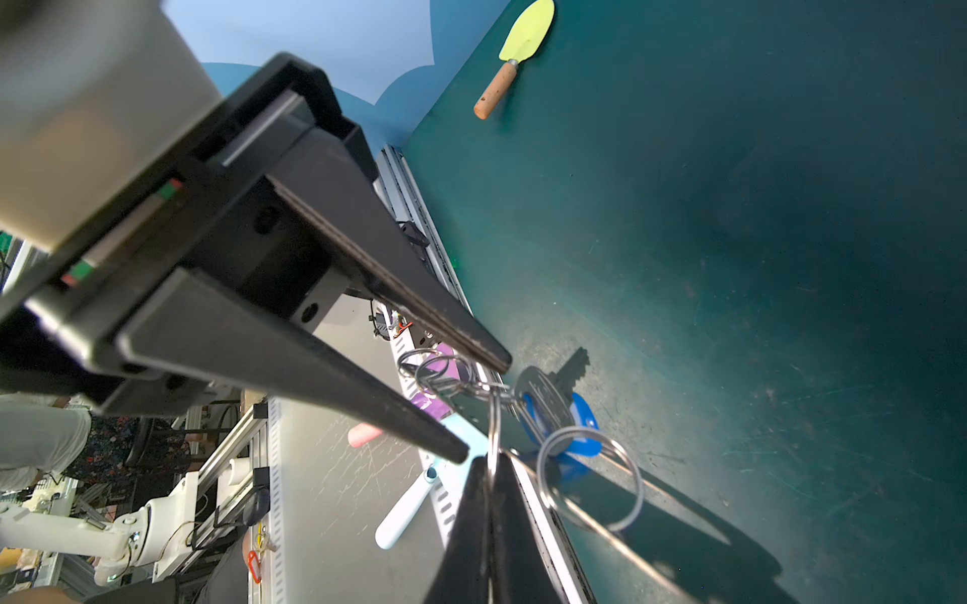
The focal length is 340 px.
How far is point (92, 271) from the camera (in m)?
0.067
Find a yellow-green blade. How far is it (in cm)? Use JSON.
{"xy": [529, 30], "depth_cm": 48.8}
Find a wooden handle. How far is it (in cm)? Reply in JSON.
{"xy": [505, 76], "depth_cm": 47.1}
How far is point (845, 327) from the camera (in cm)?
22.2
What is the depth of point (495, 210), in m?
0.448
